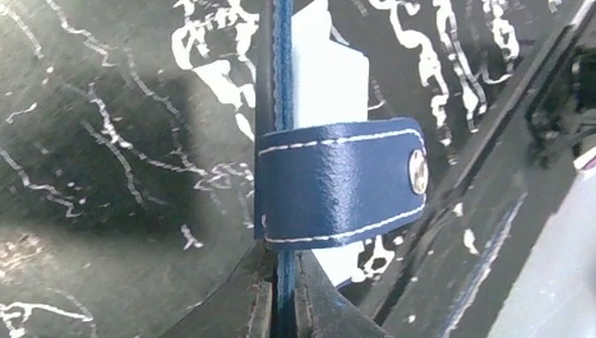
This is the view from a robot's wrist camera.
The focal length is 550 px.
Along the viewing direction, how far away is the spot at pixel [469, 299]?
=> Approx. 464 mm
Along the viewing direction, how far away is the spot at pixel [432, 69]?
=> Approx. 415 mm
Along the viewing direction, how far away is the spot at pixel [411, 251]?
=> Approx. 416 mm
Along the viewing direction, how far away is the spot at pixel [444, 119]?
=> Approx. 428 mm
Along the viewing direction, how far away is the spot at pixel [472, 269]?
=> Approx. 469 mm
Along the viewing direction, how far away is the spot at pixel [572, 281]?
=> Approx. 593 mm
Where along the depth axis is the spot at pixel [44, 54], counting from the camera?
=> Approx. 237 mm
